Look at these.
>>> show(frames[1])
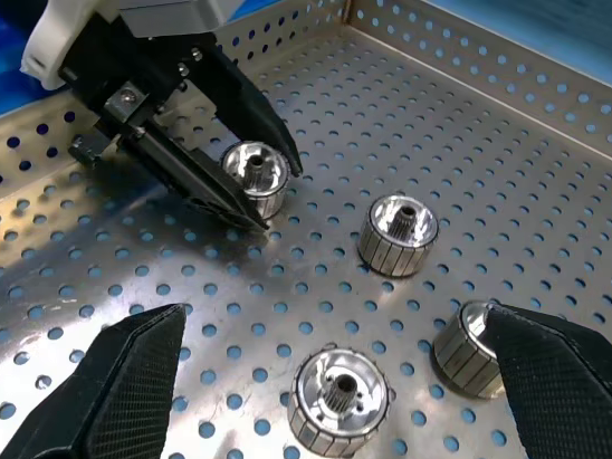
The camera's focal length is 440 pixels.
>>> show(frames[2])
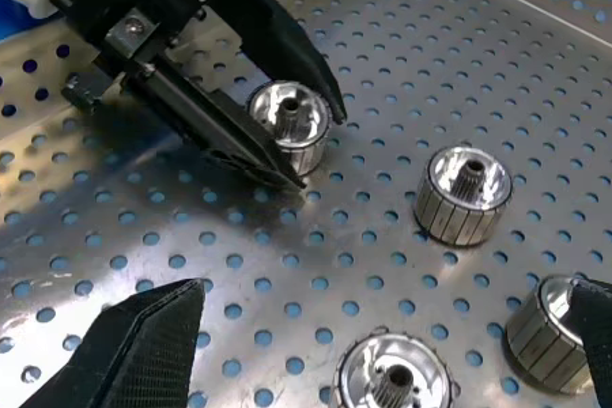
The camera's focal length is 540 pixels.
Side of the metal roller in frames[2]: right.
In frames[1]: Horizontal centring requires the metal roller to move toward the left.
